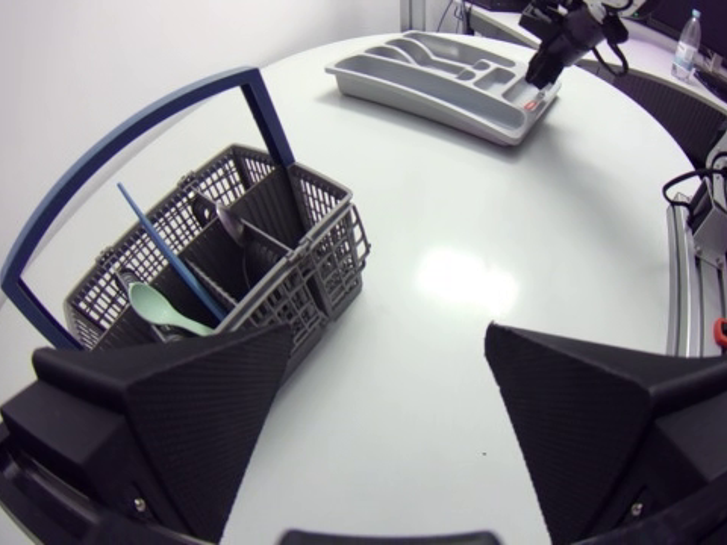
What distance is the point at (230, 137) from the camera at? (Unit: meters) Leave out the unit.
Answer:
0.520
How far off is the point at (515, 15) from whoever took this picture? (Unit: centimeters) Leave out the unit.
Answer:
93.2
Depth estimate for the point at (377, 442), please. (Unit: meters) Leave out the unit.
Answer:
0.245
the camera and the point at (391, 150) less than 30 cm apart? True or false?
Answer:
false
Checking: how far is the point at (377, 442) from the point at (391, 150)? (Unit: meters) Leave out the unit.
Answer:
0.362
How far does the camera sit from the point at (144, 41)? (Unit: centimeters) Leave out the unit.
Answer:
44.7
